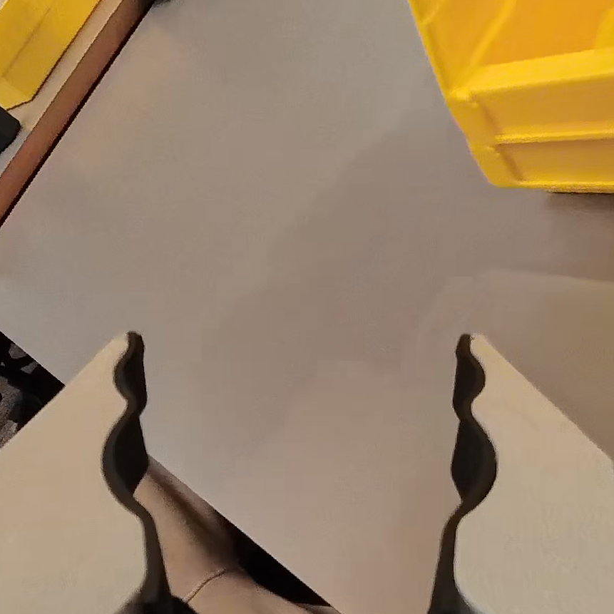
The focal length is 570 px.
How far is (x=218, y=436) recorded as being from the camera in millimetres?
326

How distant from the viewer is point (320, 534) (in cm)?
24.7

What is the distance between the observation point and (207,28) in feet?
2.42

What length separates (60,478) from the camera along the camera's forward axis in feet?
0.28

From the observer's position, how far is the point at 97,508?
0.258 ft

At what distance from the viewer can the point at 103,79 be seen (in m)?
0.91

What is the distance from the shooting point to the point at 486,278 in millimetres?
276
